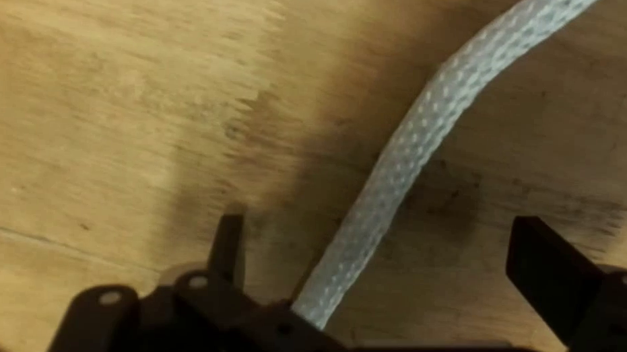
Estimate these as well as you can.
camera to the surface at [347, 227] distance pls Answer: 6.4 inches
How far off is the surface at [188, 220] from whoever took this picture? Answer: 6.7 inches
What is the depth value of the surface at [382, 327]? Answer: 7.4 inches
Taking depth into account, what's the distance between the surface at [614, 200] and the surface at [347, 227]? Answer: 3.5 inches
Is the surface at [541, 266] more than 10 inches from where the picture was taken? Write 1 for yes and 0 for no. Answer: 0
Please determine how far apart the surface at [541, 266] and the surface at [382, 327] are. Answer: 2.6 inches
